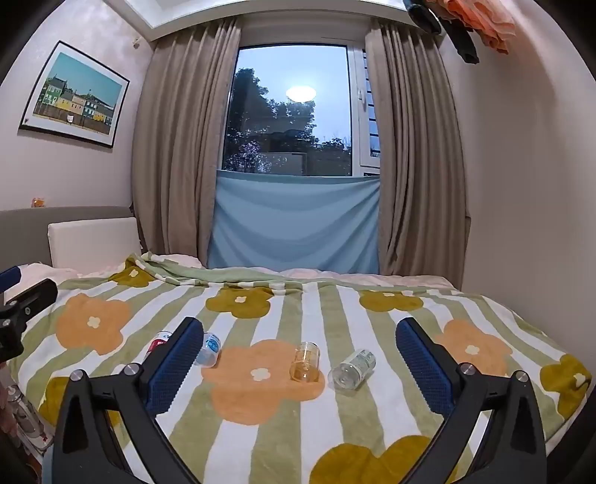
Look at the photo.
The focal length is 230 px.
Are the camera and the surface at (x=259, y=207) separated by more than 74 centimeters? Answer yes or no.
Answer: Yes
